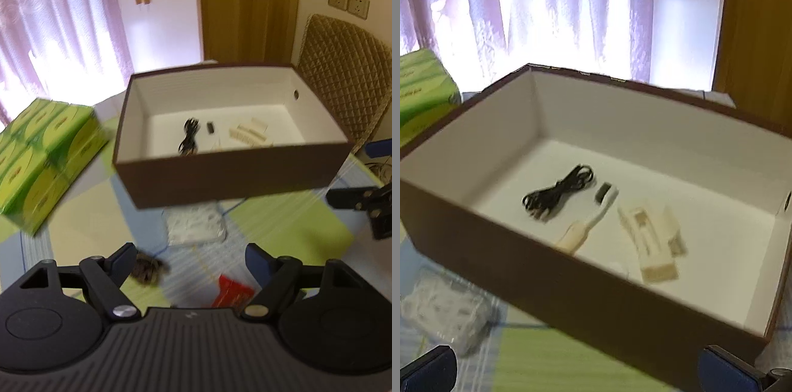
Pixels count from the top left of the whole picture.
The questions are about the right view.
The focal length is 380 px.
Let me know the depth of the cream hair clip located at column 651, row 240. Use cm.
~36 cm
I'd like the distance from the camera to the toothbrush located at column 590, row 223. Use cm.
~41 cm
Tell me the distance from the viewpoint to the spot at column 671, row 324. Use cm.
~22 cm
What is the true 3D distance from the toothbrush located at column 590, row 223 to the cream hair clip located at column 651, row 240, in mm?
~77 mm
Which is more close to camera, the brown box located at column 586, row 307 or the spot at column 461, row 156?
the brown box located at column 586, row 307
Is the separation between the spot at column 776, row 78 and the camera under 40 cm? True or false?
false
